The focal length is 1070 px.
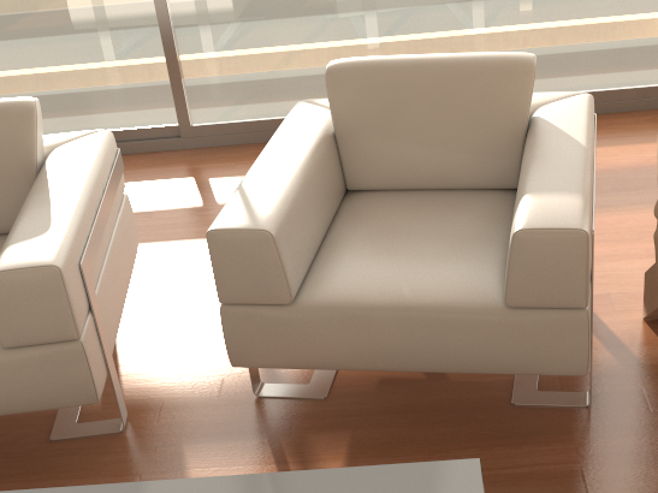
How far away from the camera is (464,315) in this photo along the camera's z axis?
8.07 ft

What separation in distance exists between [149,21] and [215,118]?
18.3 inches

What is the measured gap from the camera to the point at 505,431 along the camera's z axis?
103 inches

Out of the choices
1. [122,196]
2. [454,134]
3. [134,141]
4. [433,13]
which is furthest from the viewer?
[134,141]

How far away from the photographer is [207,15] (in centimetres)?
434

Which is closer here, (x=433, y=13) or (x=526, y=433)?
(x=526, y=433)

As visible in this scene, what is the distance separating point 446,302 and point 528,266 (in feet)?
0.73

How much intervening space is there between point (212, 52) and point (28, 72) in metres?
0.77

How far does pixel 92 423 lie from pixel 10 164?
0.75 metres

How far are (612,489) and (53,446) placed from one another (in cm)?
143

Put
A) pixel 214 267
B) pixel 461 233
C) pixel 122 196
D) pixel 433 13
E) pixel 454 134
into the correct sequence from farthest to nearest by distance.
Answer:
pixel 433 13
pixel 122 196
pixel 454 134
pixel 461 233
pixel 214 267

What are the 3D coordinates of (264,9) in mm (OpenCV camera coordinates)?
(-254, -935, 4319)

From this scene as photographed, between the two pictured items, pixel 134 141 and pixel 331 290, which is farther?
pixel 134 141

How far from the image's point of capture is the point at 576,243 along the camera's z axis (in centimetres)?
231

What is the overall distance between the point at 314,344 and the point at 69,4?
2.37 meters

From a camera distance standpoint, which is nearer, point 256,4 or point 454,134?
point 454,134

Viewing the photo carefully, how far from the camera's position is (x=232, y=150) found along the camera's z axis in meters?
4.53

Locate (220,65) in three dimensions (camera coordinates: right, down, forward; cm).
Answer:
(-44, -73, 443)

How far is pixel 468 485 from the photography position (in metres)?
2.01

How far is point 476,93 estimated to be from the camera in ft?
9.48

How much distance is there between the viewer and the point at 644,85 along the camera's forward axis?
438cm

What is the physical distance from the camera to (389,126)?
296 centimetres

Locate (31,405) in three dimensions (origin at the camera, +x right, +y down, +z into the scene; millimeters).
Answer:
(-718, 386, 2596)
